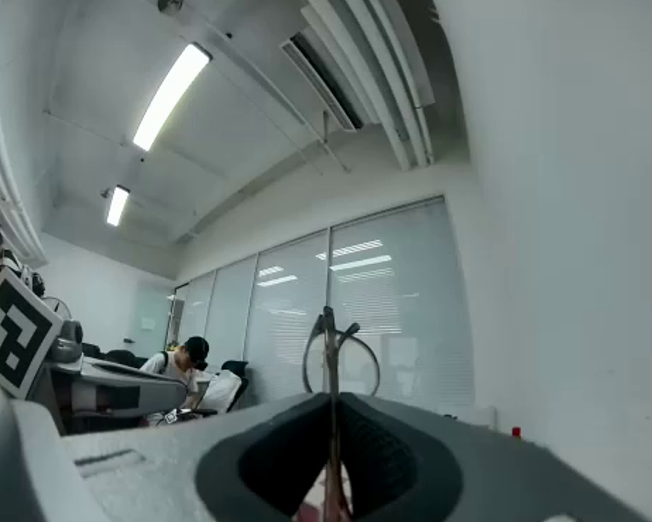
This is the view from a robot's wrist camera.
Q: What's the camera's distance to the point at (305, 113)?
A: 212.7 cm
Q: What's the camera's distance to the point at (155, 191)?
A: 304.7 cm
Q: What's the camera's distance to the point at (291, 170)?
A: 302.1 cm
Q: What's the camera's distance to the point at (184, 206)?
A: 354.6 cm
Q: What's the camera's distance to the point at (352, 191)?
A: 215.9 cm
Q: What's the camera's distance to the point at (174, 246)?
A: 462.9 cm
